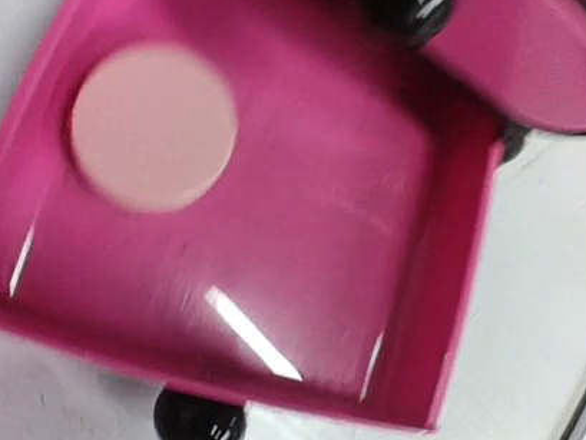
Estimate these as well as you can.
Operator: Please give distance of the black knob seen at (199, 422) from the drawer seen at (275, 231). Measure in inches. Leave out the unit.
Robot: 3
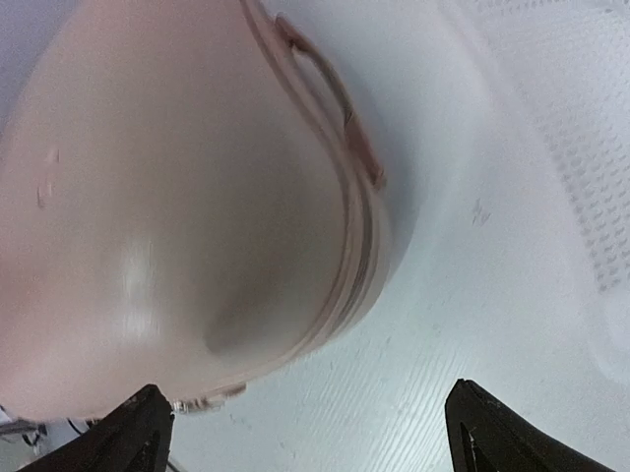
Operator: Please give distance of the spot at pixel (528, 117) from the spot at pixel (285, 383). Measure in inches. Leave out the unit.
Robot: 13
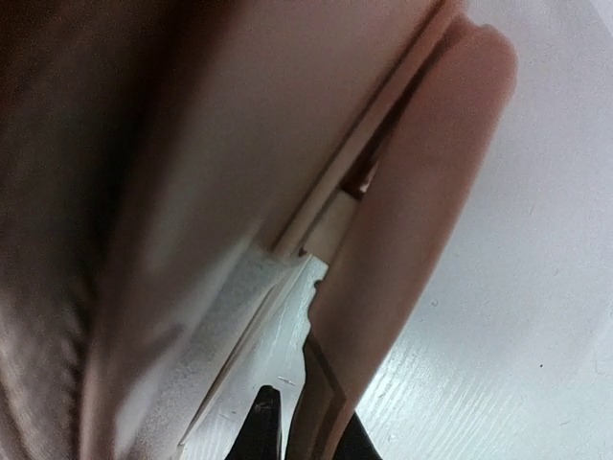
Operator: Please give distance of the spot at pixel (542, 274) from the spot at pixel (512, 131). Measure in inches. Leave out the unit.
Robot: 2
